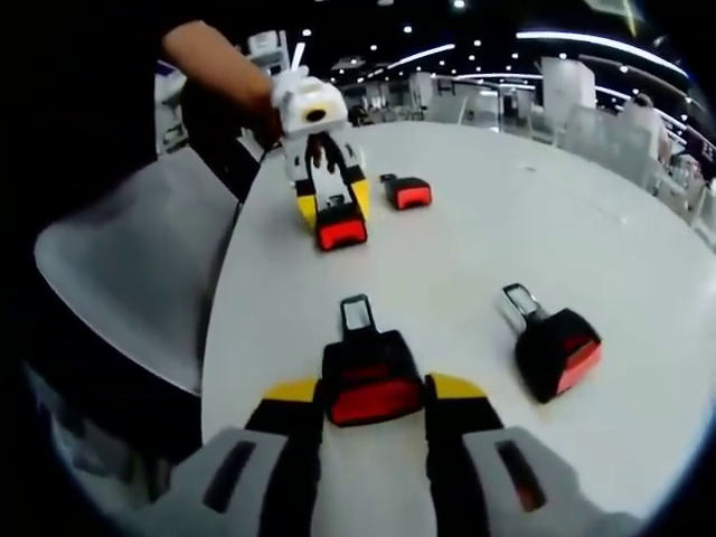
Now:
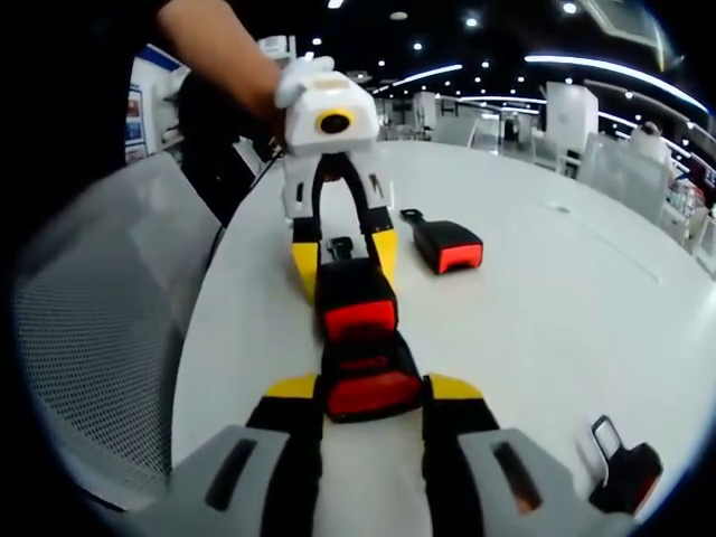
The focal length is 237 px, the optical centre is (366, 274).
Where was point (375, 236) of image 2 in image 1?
[353, 185]
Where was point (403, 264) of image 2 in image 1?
[376, 207]
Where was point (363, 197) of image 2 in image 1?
[341, 160]
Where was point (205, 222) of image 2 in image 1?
[226, 199]
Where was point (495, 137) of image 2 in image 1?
[494, 113]
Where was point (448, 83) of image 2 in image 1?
[442, 62]
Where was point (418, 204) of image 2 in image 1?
[397, 170]
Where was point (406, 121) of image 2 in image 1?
[404, 102]
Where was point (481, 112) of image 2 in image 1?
[479, 89]
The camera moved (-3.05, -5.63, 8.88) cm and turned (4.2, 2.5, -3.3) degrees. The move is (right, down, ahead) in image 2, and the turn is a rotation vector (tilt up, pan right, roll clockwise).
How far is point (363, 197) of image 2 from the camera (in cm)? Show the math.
Same point in image 1: (341, 160)
Lens distortion: too large to triangulate
Estimated depth ≈ 19.7 cm
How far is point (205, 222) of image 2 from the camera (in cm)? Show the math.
Same point in image 1: (226, 199)
Lens distortion: too large to triangulate
Estimated depth ≈ 32.3 cm
